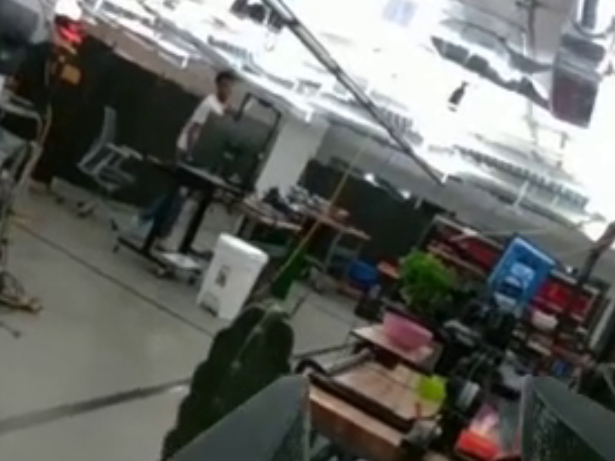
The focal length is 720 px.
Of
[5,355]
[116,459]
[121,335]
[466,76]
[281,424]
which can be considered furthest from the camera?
[466,76]

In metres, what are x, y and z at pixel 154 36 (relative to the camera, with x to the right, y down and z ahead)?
(-1.075, -1.369, 5.331)

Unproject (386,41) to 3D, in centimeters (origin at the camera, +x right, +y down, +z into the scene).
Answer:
(54.2, -127.0, 494.6)

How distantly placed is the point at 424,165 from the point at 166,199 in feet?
6.50

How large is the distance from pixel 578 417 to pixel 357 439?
1570 millimetres

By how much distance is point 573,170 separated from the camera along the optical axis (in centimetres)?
468.4

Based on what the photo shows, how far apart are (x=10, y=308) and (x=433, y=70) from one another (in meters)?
3.01

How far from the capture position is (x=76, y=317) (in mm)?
4021

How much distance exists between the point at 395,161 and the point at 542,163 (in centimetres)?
101.3

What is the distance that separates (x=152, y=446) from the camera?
293.7 centimetres

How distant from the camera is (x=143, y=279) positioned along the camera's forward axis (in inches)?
207.90

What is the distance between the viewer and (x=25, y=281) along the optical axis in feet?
13.71

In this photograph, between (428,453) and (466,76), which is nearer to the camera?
(428,453)

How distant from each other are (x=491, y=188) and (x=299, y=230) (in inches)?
55.19

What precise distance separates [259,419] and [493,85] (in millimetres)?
4963

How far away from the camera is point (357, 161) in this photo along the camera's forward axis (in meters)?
5.19

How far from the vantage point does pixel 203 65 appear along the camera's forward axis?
208.75 inches

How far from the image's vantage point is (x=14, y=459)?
243.6 centimetres

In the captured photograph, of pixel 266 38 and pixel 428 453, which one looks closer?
pixel 428 453

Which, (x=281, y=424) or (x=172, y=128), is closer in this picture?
(x=281, y=424)

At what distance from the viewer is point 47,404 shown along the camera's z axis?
2917 mm

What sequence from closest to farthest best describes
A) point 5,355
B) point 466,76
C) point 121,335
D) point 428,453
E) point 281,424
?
point 281,424 < point 428,453 < point 5,355 < point 121,335 < point 466,76

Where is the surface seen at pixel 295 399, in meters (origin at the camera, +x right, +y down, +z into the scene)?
(-0.002, 0.022, 0.094)
